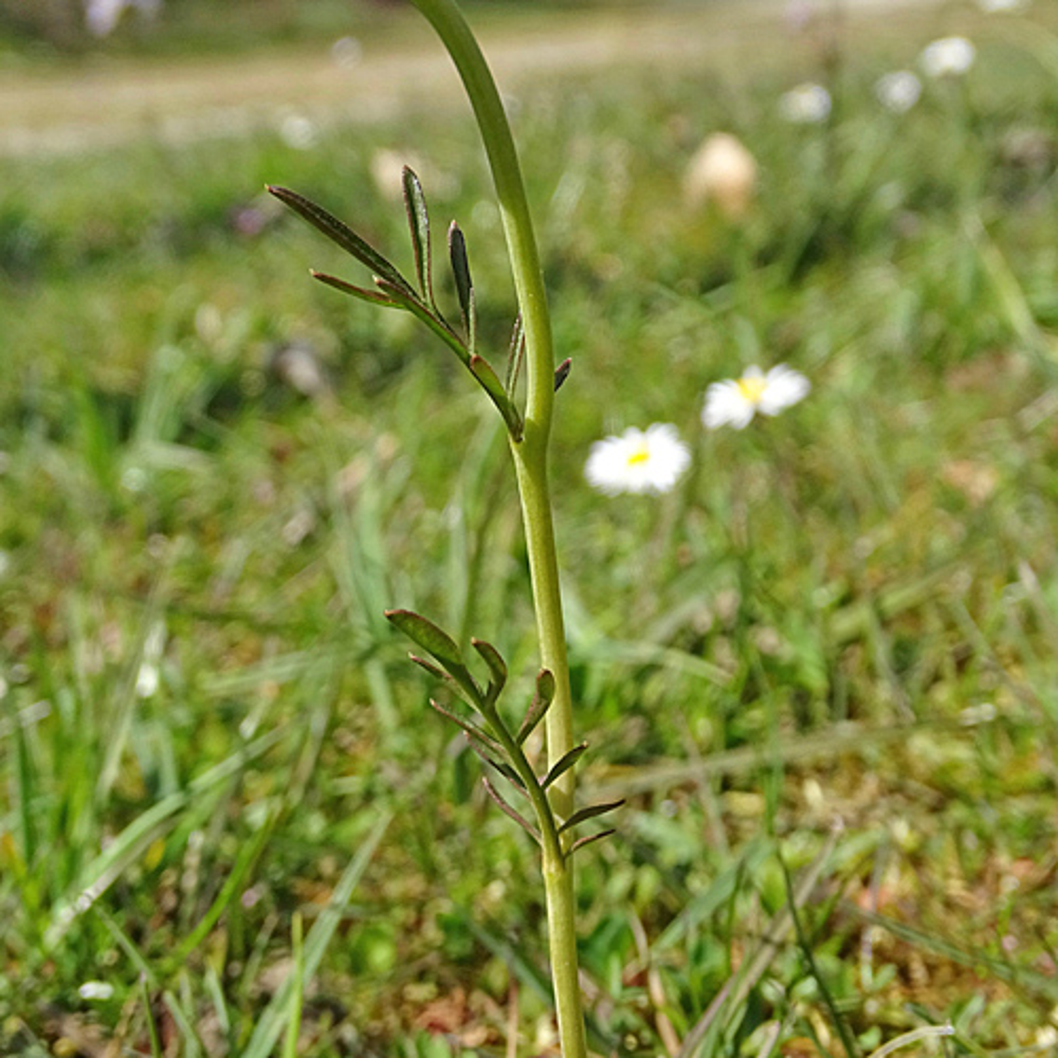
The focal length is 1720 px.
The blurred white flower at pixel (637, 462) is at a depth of thirty-two centimetres.
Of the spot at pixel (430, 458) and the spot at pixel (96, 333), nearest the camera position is the spot at pixel (430, 458).
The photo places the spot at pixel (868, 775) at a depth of twenty-seven centimetres.
